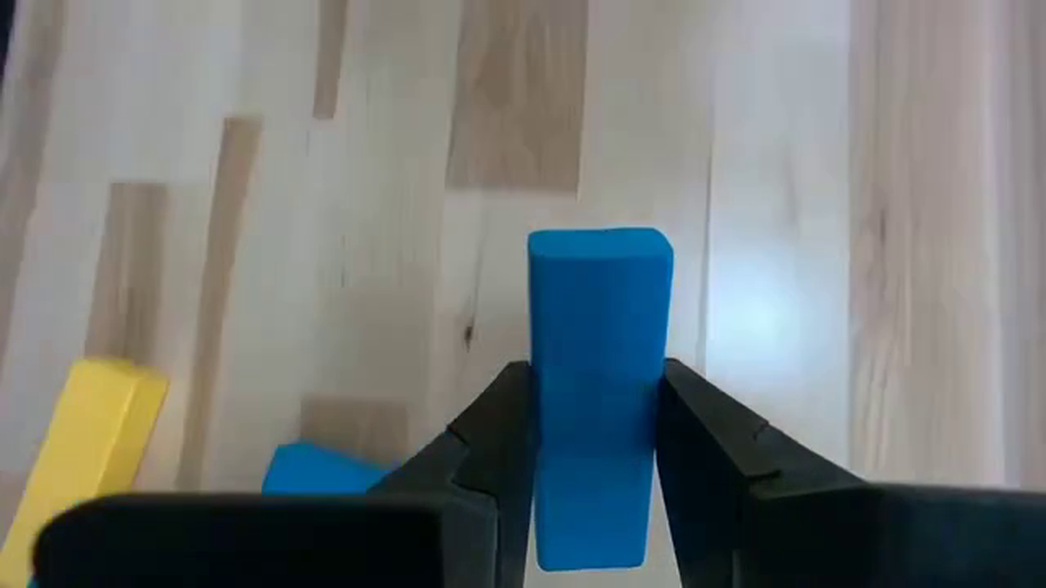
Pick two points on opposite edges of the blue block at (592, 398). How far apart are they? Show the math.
Actual size ≈ 2.0 cm
Endpoints: (540, 400), (656, 397)
Size in pixels = √((656 − 540)² + (400 − 397)²) = 116 px
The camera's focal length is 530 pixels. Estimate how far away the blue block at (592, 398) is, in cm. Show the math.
Depth = focal length × actual size / size in pixels = 530 × 2.0 / 116 = 9.1 cm
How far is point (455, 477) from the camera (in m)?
0.063
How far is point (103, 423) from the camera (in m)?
0.175
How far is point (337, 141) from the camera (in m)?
0.193
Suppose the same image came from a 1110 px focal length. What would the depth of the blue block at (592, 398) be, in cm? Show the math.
Depth = focal length × actual size / size in pixels = 1110 × 2.0 / 116 = 19.1 cm
